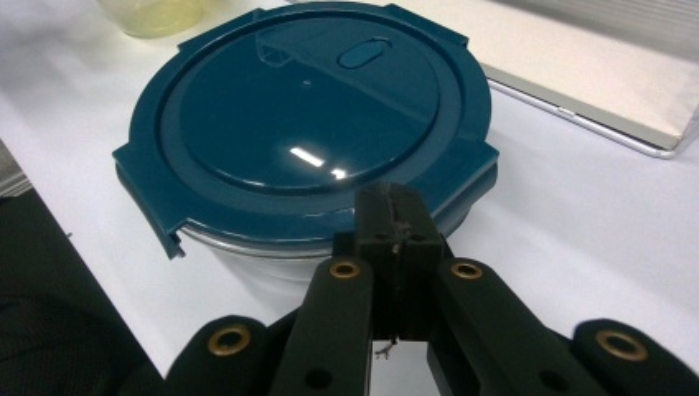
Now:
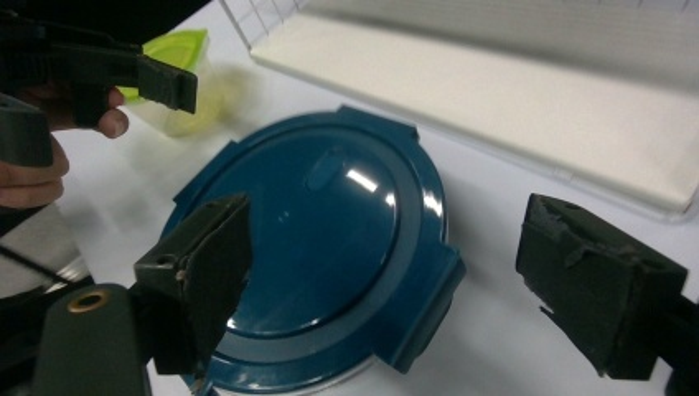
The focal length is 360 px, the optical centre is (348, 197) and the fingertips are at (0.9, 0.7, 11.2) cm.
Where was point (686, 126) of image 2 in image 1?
[675, 79]
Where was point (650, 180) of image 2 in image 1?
[647, 117]
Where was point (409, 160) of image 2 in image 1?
[456, 63]
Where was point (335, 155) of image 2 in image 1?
[376, 43]
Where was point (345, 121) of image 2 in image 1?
[392, 17]
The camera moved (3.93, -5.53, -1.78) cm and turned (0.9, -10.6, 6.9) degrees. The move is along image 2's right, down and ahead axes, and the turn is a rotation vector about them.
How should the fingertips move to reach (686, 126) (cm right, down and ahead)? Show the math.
Match in image 1: (675, 79)
Lens distortion: small
With the camera's turn undone = (675, 79) rotated by (-0.9, 10.6, -6.9) degrees = (798, 9)
Disparity in y = 9 - 126 = -117 px
Pixels from centre = 9 - 197 = -188 px
Depth = (focal length * move down - pixels from centre * move ahead) / disparity = (360 * (-5.53) - (-188) * (-1.78)) / (-117) = (-1990.8 - 334.64) / (-117) = -2325.44 / (-117) = 19.9 cm
Right of the camera ≈ 18.9 cm
Down from the camera ≈ -4.0 cm
Offset = (right, down, depth) - fingertips = (18.9, -4.0, 19.9) - (0.9, 0.7, 11.2) = (18.0, -4.7, 8.7) cm
Between the fingers? no
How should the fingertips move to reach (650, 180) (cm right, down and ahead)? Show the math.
Match in image 1: (647, 117)
Lens distortion: small
With the camera's turn undone = (647, 117) rotated by (-0.9, 10.6, -6.9) degrees = (765, 61)
Disparity in y = 61 - 180 = -119 px
Pixels from centre = 61 - 197 = -136 px
Depth = (focal length * move down - pixels from centre * move ahead) / disparity = (360 * (-5.53) - (-136) * (-1.78)) / (-119) = (-1990.8 - 242.08) / (-119) = -2232.88 / (-119) = 18.8 cm
Right of the camera ≈ 16.0 cm
Down from the camera ≈ -0.9 cm
Offset = (right, down, depth) - fingertips = (16.0, -0.9, 18.8) - (0.9, 0.7, 11.2) = (15.1, -1.6, 7.6) cm
Between the fingers? no
